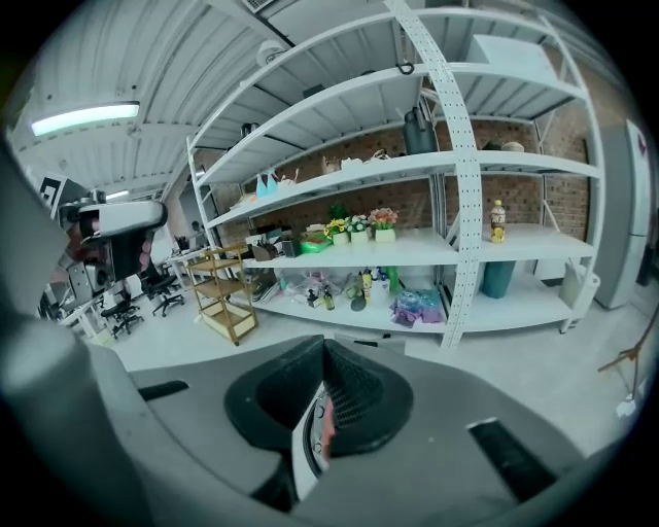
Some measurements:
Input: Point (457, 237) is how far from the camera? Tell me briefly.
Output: 0.70 m or so.
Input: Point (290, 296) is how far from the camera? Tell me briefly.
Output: 1.40 m or so.
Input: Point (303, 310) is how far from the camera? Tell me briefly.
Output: 1.21 m or so.
